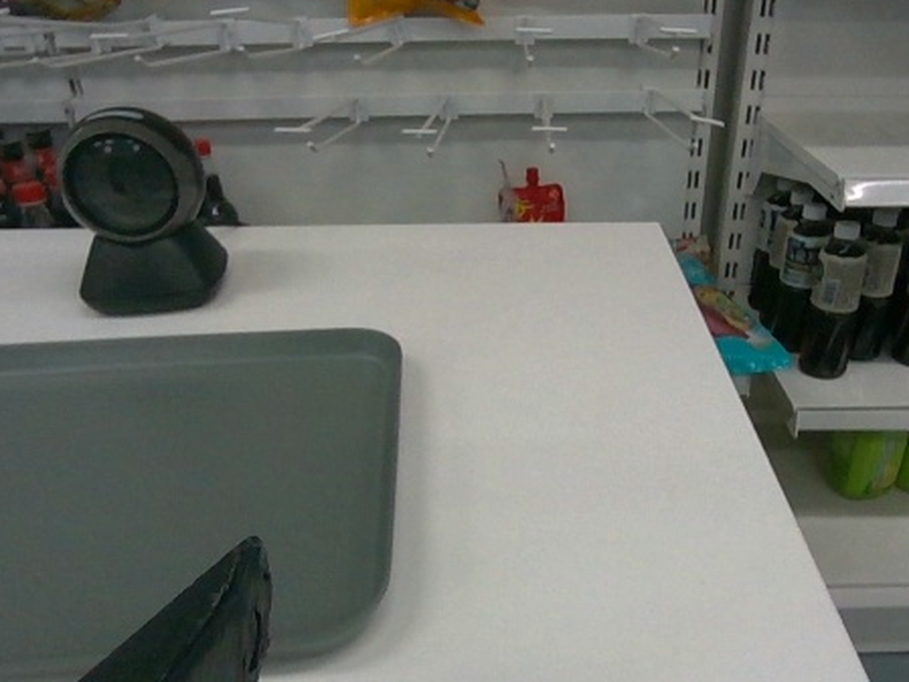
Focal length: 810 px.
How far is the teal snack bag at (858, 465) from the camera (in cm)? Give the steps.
True span ≈ 10.3 cm
Endpoints: (829, 465), (899, 465)
Apparent span = 899 - 829 = 70 px
Distance = focal length × true span / apparent span = 810 × 10.3 / 70 = 119.2 cm
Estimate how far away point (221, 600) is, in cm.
8.5
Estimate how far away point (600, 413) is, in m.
0.466
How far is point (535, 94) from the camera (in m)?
1.152
